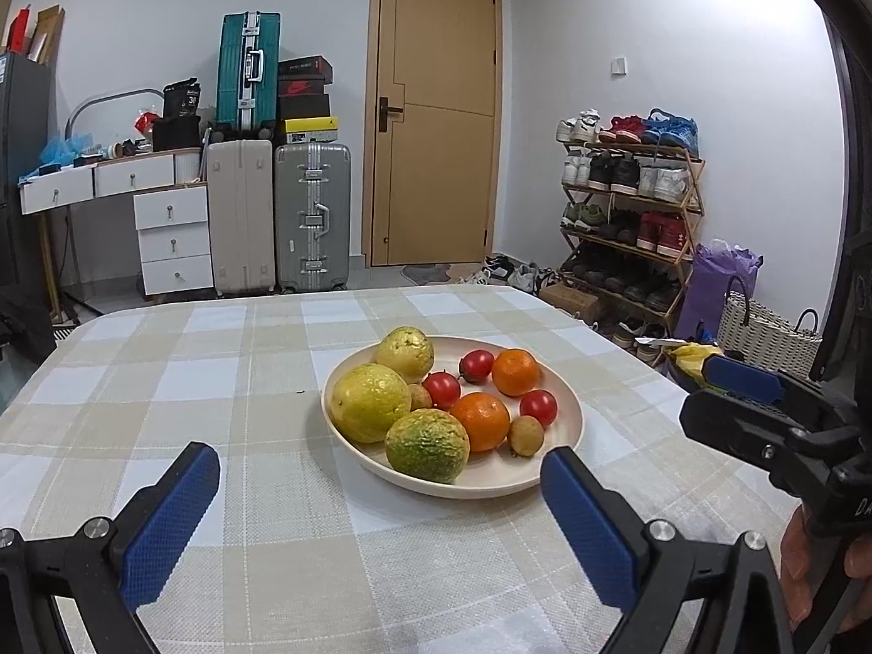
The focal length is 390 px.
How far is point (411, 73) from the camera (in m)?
1.97
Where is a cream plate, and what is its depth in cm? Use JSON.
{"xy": [491, 474], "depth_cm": 23.4}
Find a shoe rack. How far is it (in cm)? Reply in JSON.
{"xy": [690, 208], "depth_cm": 107.5}
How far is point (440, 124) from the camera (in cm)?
217.4
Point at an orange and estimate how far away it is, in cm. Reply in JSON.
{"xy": [484, 417], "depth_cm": 23.6}
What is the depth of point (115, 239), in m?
1.75
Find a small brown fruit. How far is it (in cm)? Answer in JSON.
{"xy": [526, 434], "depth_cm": 23.9}
